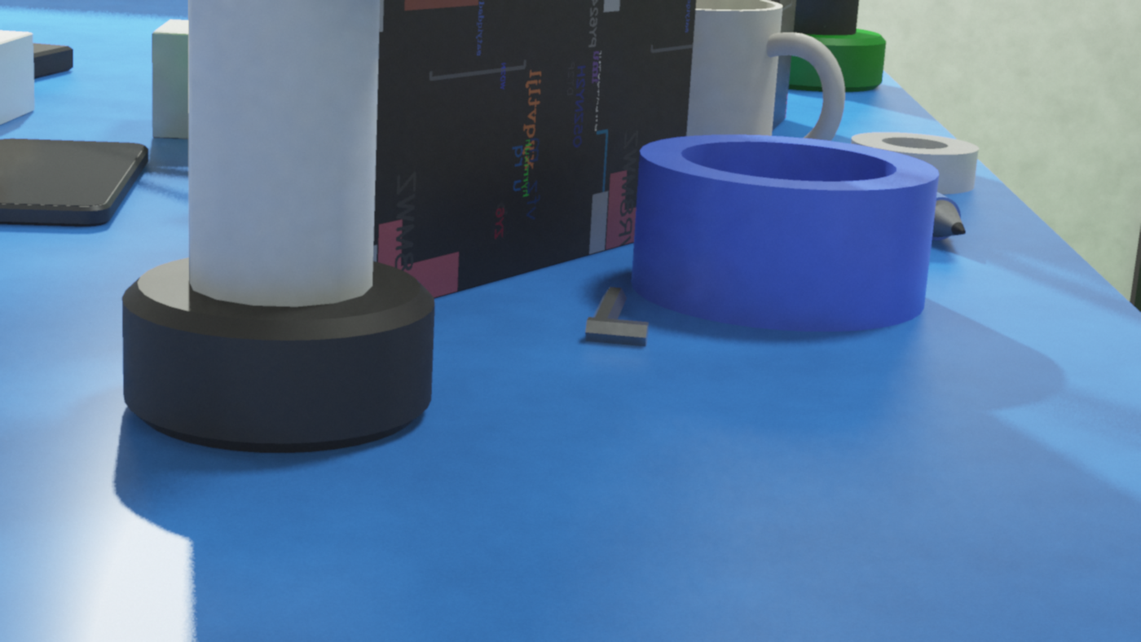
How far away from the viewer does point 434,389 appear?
0.517 meters

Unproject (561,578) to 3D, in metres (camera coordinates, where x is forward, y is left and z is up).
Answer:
(0.391, 0.002, -0.056)

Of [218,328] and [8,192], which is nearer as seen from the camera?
[218,328]

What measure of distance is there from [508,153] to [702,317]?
9.1cm

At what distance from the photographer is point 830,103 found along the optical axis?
0.793 meters

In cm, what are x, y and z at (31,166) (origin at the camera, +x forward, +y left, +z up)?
(75.4, 22.5, 6.5)

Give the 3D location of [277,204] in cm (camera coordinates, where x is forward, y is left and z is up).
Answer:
(45.4, 7.4, 2.9)

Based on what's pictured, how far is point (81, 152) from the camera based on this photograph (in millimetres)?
789

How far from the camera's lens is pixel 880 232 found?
59.8 centimetres

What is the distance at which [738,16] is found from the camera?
78.5cm

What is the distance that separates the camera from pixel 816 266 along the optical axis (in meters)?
0.593

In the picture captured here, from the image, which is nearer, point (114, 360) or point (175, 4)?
point (114, 360)

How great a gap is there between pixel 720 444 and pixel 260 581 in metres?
0.149

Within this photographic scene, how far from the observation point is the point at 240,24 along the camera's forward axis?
444 mm

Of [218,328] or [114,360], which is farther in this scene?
[114,360]

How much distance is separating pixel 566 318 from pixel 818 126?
0.243 m

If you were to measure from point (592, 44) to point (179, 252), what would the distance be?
0.169 m

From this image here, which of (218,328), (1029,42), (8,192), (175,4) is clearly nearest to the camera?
(218,328)

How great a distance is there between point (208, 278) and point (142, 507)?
2.86 inches

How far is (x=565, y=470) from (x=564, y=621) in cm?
9.0

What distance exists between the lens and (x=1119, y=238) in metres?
3.954

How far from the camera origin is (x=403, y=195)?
23.14 inches

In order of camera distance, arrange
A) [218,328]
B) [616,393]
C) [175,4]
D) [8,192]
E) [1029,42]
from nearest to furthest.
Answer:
[218,328], [616,393], [8,192], [175,4], [1029,42]
